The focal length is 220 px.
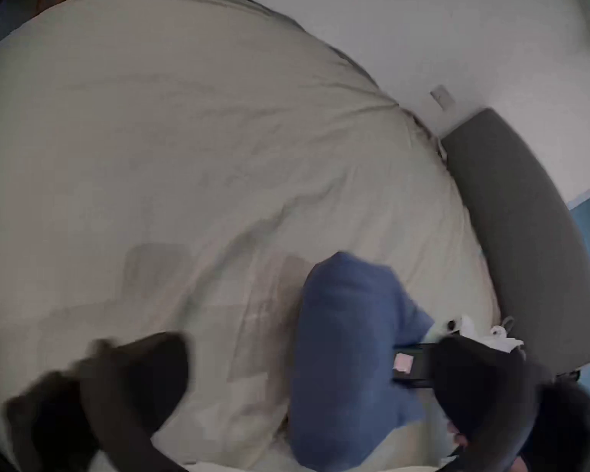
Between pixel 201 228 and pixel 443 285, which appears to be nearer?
pixel 201 228

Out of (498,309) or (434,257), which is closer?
(434,257)

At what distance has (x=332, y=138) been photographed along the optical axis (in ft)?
1.010

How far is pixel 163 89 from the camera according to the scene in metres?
0.183

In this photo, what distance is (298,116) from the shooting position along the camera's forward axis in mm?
286

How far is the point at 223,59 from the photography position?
0.862 feet

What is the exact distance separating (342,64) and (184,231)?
0.802m

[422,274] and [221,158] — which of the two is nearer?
[221,158]

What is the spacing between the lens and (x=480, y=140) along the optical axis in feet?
2.814

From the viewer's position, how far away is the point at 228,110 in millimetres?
220

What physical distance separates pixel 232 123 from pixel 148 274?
17.7 cm

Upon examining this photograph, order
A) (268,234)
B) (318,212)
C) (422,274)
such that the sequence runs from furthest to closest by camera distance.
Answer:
(422,274)
(318,212)
(268,234)

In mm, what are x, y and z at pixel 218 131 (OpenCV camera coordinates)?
(-81, -107, 200)

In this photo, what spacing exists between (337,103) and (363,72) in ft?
1.842

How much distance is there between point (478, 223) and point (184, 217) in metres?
1.170

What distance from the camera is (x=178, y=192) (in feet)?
0.511

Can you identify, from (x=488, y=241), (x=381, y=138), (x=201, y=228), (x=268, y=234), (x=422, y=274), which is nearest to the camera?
(x=201, y=228)

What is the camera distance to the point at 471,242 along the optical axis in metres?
0.515

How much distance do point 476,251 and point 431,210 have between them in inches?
11.81

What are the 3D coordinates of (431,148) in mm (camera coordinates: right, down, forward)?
(556, -360, 728)

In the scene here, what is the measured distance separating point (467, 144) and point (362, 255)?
130.9cm

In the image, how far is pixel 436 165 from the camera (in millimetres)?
638

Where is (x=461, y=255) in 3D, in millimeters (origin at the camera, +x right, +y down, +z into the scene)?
(395, 49, 415)
